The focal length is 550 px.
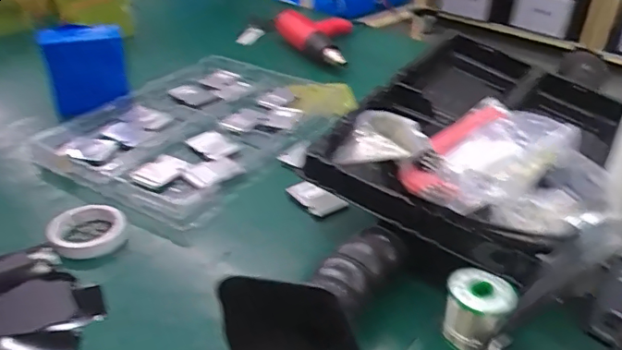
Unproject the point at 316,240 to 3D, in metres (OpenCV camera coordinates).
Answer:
(0.008, 0.090, 0.751)

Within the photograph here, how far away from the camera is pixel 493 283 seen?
23.07 inches

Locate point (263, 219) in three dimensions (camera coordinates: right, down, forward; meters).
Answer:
(-0.068, 0.065, 0.797)

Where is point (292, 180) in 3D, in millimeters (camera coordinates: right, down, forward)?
(-29, 9, 852)

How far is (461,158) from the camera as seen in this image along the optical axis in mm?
638

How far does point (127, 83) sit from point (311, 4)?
792 mm

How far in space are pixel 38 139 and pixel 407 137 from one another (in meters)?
0.612

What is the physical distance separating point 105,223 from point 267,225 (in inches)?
9.01

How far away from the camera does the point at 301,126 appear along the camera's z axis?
0.988m

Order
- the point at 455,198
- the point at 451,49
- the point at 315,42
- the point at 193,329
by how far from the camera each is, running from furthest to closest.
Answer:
the point at 315,42, the point at 451,49, the point at 193,329, the point at 455,198

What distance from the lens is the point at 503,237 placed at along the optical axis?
57.9 centimetres

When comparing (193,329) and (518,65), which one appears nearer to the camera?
(193,329)

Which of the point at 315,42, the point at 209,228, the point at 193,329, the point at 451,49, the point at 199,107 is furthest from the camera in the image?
the point at 315,42

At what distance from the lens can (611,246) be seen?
56.2 cm

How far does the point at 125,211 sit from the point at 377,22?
1.281m

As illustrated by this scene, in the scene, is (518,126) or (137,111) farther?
(137,111)

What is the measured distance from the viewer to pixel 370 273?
0.612 meters

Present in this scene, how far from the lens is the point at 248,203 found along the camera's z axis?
32.22 inches

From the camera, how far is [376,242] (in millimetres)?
640

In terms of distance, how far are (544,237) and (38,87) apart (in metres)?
0.902

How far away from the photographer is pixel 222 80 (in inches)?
45.27

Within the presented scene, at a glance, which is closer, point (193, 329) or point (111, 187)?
point (193, 329)

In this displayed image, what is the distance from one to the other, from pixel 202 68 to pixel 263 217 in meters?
0.513
